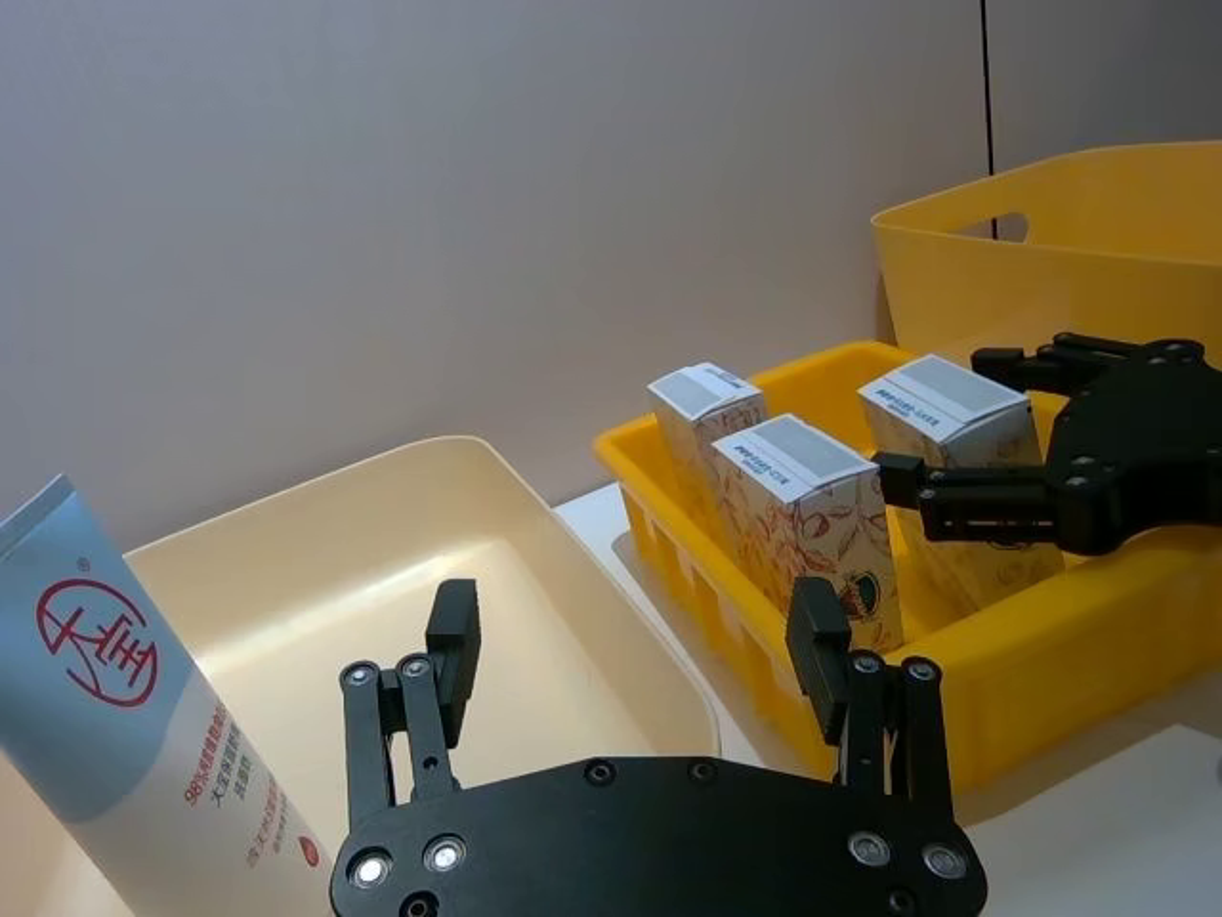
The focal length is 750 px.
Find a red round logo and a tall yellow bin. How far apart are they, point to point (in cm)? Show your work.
Red round logo: pixel (90, 625), depth ≈ 19.5 cm
Tall yellow bin: pixel (1117, 258), depth ≈ 32.9 cm
Gap in the image plane ≈ 38.5 cm
Depth gap = 32.9 − 19.5 = 13.4 cm
Straight-line distance = √(gap in the image plane² + depth gap²) = √(38.5² + 13.4²) = 40.8 cm
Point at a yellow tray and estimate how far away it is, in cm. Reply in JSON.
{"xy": [1110, 631], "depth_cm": 23.0}
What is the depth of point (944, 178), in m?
0.552
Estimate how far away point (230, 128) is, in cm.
38.5
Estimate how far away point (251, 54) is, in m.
0.378
